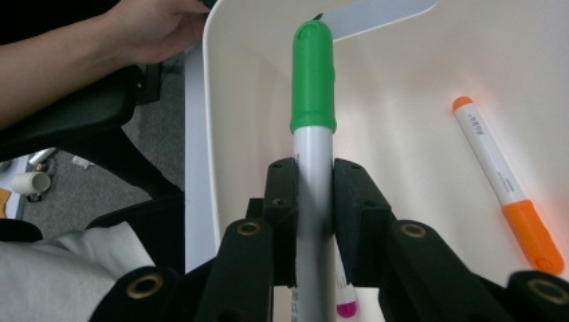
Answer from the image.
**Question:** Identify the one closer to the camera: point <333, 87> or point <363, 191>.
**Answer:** point <363, 191>

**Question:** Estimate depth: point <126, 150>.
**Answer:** ~41.9 centimeters

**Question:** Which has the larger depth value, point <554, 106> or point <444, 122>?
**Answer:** point <444, 122>

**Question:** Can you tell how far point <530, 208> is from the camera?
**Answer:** ~18.6 centimeters

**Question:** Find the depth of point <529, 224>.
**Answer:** ~18.3 centimeters

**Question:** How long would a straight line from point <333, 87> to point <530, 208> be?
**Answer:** ~16.2 centimeters

